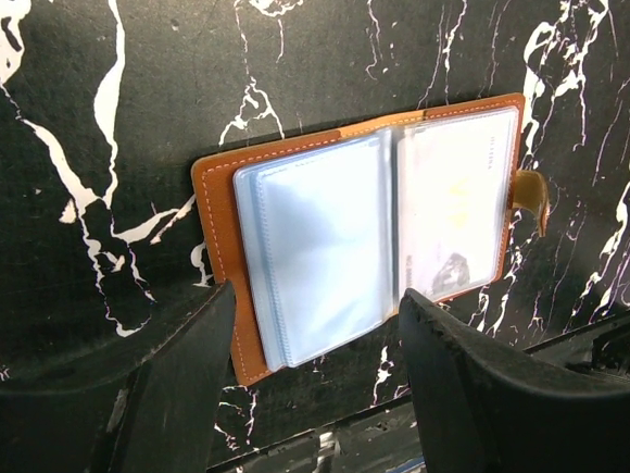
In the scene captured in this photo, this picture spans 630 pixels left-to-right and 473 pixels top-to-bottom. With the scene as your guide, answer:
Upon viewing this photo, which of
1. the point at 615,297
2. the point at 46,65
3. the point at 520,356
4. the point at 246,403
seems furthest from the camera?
the point at 615,297

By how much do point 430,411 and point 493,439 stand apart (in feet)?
0.128

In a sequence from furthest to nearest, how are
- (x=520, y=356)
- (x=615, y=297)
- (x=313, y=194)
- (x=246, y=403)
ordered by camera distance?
(x=615, y=297) → (x=246, y=403) → (x=313, y=194) → (x=520, y=356)

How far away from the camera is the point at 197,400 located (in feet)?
0.343

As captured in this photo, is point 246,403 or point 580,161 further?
point 580,161

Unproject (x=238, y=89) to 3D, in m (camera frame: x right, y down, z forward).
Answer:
(-0.026, -0.049, 0.144)

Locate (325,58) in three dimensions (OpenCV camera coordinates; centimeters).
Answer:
(0.4, -6.5, 15.4)

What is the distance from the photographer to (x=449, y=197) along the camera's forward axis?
195 millimetres

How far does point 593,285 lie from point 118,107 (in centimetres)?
36.2

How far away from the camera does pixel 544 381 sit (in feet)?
0.222

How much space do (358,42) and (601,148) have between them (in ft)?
0.651

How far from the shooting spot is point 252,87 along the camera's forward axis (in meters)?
0.146

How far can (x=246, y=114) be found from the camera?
14.8cm

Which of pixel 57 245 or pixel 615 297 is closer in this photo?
pixel 57 245

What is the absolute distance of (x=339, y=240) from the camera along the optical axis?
178 millimetres

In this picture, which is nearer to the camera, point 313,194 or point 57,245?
point 57,245

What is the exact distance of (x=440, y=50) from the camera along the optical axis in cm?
17.8

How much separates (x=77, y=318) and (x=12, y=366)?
0.026m

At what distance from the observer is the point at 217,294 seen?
0.433 feet

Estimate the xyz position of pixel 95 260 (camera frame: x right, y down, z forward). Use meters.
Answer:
(-0.073, 0.008, 0.142)

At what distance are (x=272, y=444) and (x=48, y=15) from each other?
0.674ft

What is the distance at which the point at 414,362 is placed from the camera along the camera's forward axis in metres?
0.121

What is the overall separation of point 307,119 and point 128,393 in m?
0.118
